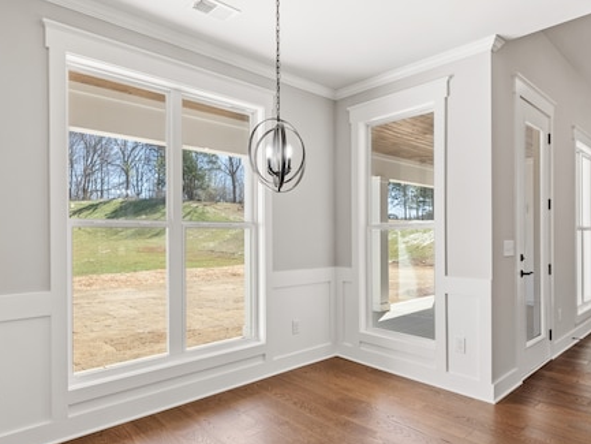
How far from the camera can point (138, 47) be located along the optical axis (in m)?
2.87

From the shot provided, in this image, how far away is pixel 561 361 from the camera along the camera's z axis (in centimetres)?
410

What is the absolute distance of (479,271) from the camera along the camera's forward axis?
3.19m

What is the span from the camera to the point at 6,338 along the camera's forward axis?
7.25 ft

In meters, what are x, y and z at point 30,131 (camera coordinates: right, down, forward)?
(-1.52, -0.51, 2.37)

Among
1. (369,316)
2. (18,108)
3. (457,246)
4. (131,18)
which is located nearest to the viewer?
(18,108)

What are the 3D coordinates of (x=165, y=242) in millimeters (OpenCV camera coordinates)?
(-957, 155, 3028)

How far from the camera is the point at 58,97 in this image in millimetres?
2479

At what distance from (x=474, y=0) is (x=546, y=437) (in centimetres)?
271

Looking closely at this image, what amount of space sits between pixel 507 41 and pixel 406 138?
102 centimetres

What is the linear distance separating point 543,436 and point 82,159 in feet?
11.0

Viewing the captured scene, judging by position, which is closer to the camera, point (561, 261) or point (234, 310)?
point (234, 310)

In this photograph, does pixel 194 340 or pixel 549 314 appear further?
pixel 549 314

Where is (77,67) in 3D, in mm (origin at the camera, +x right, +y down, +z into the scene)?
(-1398, -979, 2678)

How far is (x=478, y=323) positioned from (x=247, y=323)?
1.85 m

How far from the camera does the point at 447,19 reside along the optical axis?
2947 mm

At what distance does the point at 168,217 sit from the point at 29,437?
160cm

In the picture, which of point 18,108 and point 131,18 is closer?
point 18,108

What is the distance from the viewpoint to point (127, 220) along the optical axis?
2836mm

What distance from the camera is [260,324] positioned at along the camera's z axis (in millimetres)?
3587

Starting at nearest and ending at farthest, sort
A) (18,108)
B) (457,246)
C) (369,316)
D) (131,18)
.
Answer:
(18,108) < (131,18) < (457,246) < (369,316)

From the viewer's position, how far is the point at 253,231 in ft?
11.9

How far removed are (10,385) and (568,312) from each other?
5.22m
